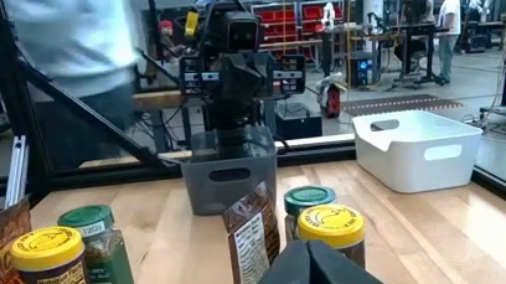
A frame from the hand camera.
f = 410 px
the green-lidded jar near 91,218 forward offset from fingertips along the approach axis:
20.9 cm
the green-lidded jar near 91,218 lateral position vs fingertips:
left by 15.2 cm
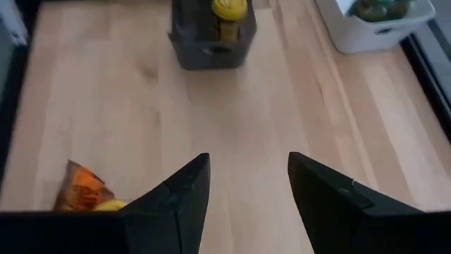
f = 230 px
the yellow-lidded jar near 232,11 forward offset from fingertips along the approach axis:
28.6 cm
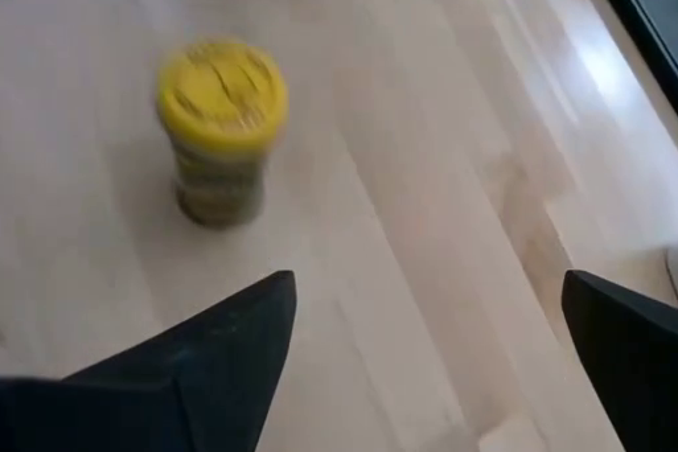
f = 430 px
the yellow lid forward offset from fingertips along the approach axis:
7.7 cm
